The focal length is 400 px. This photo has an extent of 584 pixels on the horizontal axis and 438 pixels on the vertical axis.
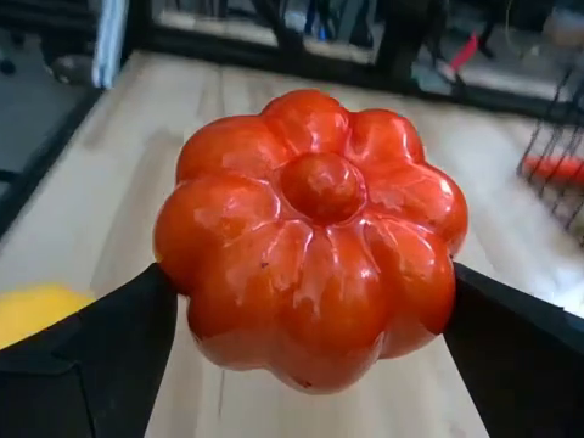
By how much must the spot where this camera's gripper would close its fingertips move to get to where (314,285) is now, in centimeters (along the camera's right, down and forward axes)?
(-0.3, -0.5, -3.1)

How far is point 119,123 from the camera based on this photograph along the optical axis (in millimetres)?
384

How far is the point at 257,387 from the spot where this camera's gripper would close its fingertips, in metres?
0.14

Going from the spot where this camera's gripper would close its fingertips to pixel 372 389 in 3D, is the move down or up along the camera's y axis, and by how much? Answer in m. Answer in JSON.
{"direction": "down", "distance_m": 0.082}

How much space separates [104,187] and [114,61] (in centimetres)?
20.7

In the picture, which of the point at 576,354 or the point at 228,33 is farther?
the point at 228,33

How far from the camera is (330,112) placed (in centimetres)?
9.6

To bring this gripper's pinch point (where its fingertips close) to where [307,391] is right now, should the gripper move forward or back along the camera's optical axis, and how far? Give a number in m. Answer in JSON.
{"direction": "back", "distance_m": 0.021}

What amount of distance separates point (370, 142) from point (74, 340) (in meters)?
0.07

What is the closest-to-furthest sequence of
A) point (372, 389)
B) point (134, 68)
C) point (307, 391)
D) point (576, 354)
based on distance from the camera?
point (576, 354), point (307, 391), point (372, 389), point (134, 68)

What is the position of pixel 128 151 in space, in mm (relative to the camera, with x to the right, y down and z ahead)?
(-147, -61, 355)

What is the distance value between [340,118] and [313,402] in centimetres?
17.7

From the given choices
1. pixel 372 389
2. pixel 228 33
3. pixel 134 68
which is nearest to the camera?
pixel 372 389

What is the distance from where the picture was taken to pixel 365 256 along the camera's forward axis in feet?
0.27

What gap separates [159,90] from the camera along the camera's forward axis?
45.2 centimetres

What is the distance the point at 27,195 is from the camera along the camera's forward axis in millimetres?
287

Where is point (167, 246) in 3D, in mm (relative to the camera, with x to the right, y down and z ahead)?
(-27, 6, 86)

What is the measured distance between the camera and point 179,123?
40.7 cm

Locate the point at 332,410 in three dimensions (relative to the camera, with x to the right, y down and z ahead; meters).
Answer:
(0.022, 0.105, 0.220)

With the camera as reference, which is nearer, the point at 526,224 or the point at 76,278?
the point at 76,278

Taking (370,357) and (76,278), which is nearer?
(370,357)

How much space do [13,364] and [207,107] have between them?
416mm

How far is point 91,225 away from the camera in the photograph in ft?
0.92

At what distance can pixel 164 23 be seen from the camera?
0.57 m

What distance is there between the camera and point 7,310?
0.17 meters

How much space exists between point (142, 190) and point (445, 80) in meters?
0.48

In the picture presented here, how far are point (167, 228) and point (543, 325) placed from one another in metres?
0.07
